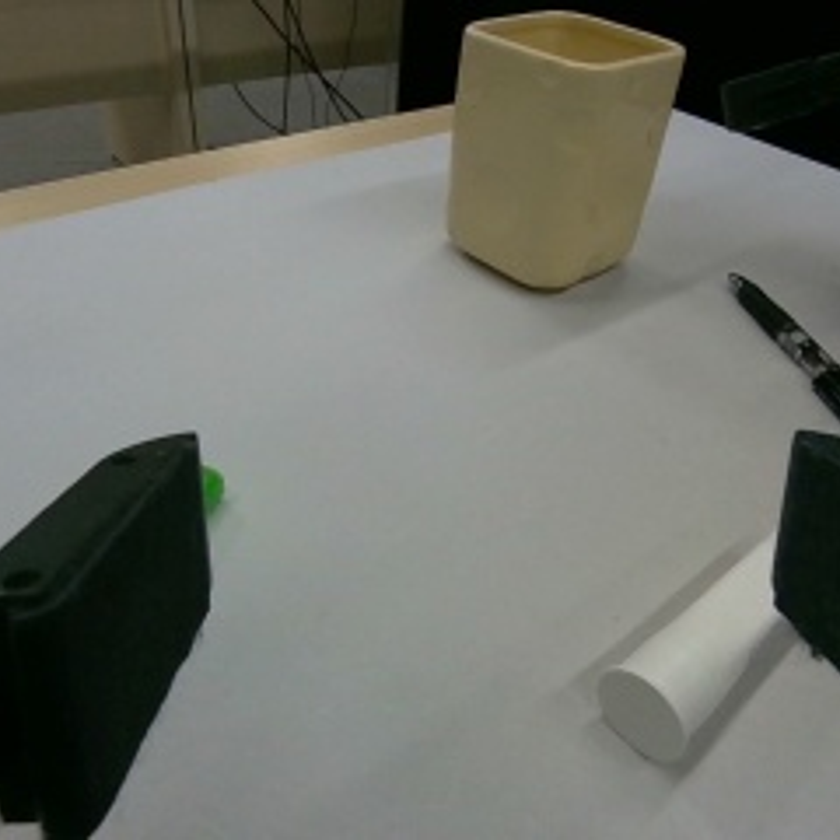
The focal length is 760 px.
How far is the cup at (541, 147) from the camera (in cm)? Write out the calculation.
True span: about 10.1 cm
Edge pixels: (451, 125), (651, 175)
Span in the image = sqrt((651 - 451)^2 + (175 - 125)^2) = 206 px
Depth = focal length * true span / span in the image = 760 * 10.1 / 206 = 37.3 cm
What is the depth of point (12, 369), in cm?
31.1
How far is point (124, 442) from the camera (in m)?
0.28
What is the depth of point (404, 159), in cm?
51.5
